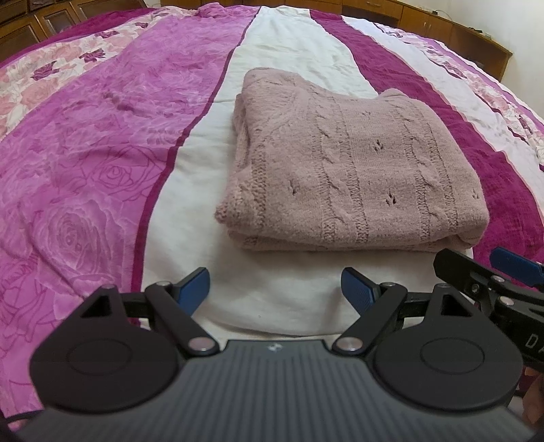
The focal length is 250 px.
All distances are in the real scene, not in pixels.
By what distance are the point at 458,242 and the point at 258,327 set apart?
0.546 ft

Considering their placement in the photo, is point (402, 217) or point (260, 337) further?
point (402, 217)

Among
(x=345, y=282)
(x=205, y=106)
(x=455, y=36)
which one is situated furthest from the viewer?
(x=455, y=36)

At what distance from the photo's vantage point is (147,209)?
0.17 metres

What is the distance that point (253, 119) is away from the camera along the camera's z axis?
16.9cm

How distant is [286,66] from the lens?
0.44 meters

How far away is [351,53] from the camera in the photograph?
0.55m

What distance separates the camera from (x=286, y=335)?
13.8 centimetres

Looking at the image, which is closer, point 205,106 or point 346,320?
point 346,320

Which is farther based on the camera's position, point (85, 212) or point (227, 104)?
point (227, 104)

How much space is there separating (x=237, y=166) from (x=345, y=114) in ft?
0.36

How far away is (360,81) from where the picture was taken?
431 millimetres

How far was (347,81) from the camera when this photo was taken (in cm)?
41.7

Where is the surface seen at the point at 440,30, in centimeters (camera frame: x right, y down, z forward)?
(158.9, -173.8, 158.4)

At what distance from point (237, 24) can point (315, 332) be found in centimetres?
99.2

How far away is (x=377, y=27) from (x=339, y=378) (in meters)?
1.52

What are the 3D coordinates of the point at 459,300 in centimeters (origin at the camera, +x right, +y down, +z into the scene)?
(6.7, 3.3, 7.0)

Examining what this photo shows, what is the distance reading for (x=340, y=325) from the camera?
0.468ft

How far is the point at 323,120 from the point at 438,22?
8.784 feet

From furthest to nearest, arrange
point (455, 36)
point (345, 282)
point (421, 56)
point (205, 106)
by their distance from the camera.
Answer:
point (455, 36), point (421, 56), point (205, 106), point (345, 282)

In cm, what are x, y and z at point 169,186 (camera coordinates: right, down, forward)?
(-8.6, -1.9, 19.1)

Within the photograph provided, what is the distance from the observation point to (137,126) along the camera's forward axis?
0.836ft

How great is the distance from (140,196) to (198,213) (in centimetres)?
5.2
